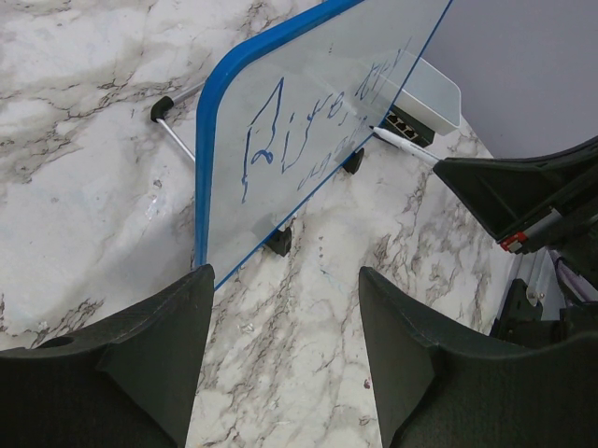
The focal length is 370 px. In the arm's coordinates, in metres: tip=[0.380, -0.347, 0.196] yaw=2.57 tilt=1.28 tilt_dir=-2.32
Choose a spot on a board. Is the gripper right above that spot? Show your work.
Board: at (291, 102)
Going straight down, the gripper lands at: (181, 317)
Offset right in the picture ≈ -0.001 m
Offset up in the picture ≈ 0.083 m
Picture right, in the arm's axes = (cos(yaw), sin(yaw)) = (cos(2.57), sin(2.57)) = (-0.841, 0.541)
Picture up, in the arm's axes = (-sin(yaw), cos(yaw)) = (-0.541, -0.841)
Move = offset right * picture right + offset up * picture up = -0.001 * (-0.841, 0.541) + 0.083 * (-0.541, -0.841) = (-0.044, -0.070) m
New position = tip + move = (0.380, -0.347) + (-0.044, -0.070) = (0.336, -0.417) m
Length of the move = sqrt((-0.044)^2 + (-0.070)^2) = 0.083 m
Lined up (within 0.02 m)? 0.083 >= 0.02, so no
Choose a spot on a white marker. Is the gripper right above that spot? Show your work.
White marker: at (387, 135)
Going straight down, the gripper lands at: (181, 317)
Offset right in the picture ≈ 0.148 m
Offset up in the picture ≈ 0.165 m
Picture right, in the arm's axes = (cos(yaw), sin(yaw)) = (cos(2.57), sin(2.57)) = (-0.841, 0.541)
Picture up, in the arm's axes = (-sin(yaw), cos(yaw)) = (-0.541, -0.841)
Move = offset right * picture right + offset up * picture up = 0.148 * (-0.841, 0.541) + 0.165 * (-0.541, -0.841) = (-0.214, -0.059) m
New position = tip + move = (0.380, -0.347) + (-0.214, -0.059) = (0.166, -0.406) m
Length of the move = sqrt((-0.214)^2 + (-0.059)^2) = 0.222 m
Lined up (within 0.02 m)? 0.222 >= 0.02, so no
